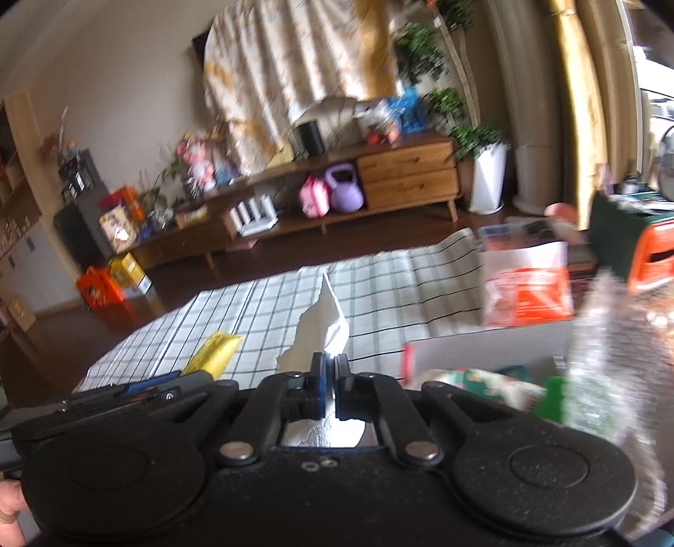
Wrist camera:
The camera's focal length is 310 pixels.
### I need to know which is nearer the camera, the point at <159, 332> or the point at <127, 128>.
the point at <159, 332>

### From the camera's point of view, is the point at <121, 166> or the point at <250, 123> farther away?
the point at <121, 166>

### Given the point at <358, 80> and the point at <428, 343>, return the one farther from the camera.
the point at <358, 80>

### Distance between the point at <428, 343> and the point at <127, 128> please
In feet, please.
8.3 feet

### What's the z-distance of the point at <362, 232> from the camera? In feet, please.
6.0 feet

